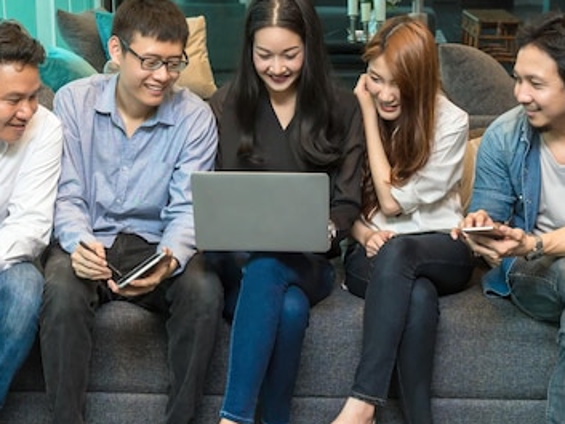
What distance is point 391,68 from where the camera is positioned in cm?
317

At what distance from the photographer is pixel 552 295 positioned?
311cm

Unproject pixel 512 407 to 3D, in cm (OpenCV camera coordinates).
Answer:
(55, 47, 324)

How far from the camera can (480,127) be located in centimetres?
420

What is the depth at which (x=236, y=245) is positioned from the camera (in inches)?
117

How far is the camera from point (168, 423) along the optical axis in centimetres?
313

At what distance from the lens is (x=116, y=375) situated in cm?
325

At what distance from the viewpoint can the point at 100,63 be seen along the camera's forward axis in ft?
18.6

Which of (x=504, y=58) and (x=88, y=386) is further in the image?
(x=504, y=58)

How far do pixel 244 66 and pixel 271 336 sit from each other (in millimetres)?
683

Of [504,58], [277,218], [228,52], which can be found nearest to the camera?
[277,218]

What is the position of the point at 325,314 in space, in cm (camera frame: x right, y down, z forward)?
(10, 24, 322)

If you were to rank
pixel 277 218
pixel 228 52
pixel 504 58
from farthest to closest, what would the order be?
pixel 504 58, pixel 228 52, pixel 277 218

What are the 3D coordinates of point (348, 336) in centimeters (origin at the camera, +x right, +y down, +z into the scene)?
(15, 29, 320)

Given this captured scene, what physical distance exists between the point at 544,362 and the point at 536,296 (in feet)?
0.56

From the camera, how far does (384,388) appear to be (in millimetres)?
3031

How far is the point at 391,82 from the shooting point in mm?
3199

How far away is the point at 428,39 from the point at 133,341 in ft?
3.27

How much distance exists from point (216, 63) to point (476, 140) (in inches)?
138

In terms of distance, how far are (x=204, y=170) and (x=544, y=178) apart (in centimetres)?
82

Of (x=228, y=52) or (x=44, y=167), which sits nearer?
(x=44, y=167)

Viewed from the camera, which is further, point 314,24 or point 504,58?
point 504,58

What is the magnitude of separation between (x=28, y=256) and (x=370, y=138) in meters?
0.87
